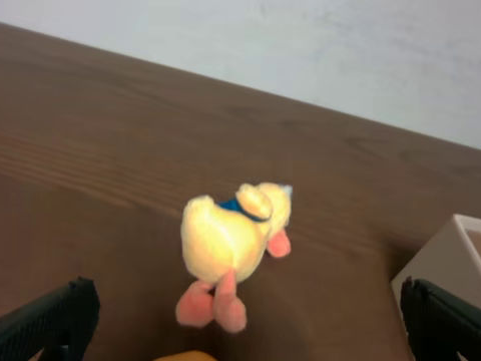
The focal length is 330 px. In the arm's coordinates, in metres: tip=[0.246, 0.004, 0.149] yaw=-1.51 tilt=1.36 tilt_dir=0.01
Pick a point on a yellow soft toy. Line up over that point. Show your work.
Yellow soft toy: at (231, 229)
Where the gripper would land: below the image
Error right in the image ≈ 0.012 m
Error up in the image ≈ 0.114 m
Image right, in the arm's axes = (cos(yaw), sin(yaw)) = (cos(-1.51), sin(-1.51)) = (0.061, -0.998)
Image up, in the arm's axes = (-sin(yaw), cos(yaw)) = (0.998, 0.061)
Move = error right * image right + error up * image up = 0.012 * (0.061, -0.998) + 0.114 * (0.998, 0.061) = (0.115, -0.005) m
Goal = tip + move = (0.246, 0.004) + (0.115, -0.005) = (0.361, -0.001) m
Length of the move = sqrt(0.115^2 + (-0.005)^2) = 0.115 m
Lined up before the move (within 0.02 m)? 0.115 >= 0.02, so no
